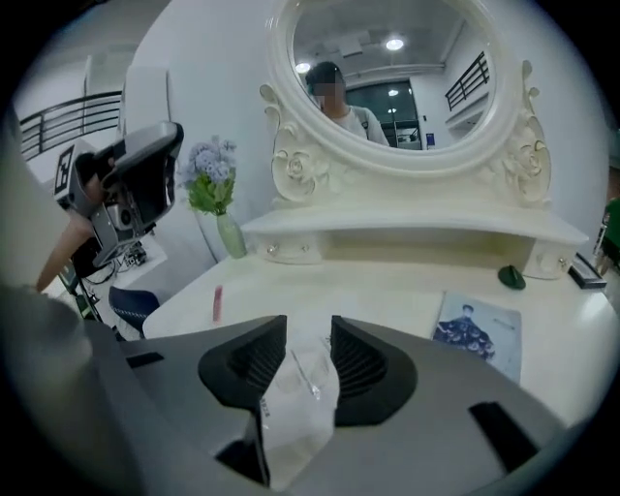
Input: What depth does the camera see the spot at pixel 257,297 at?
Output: 23.0 centimeters, roughly.
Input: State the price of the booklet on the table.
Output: Can't tell from the photo
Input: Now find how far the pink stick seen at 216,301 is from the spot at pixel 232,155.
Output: Approximately 31.1 centimeters.
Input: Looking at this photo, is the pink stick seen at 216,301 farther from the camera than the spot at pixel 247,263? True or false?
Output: false
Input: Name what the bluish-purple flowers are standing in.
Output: A green vase
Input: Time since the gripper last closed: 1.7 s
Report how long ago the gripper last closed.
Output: The gripper last closed 1.7 s ago.
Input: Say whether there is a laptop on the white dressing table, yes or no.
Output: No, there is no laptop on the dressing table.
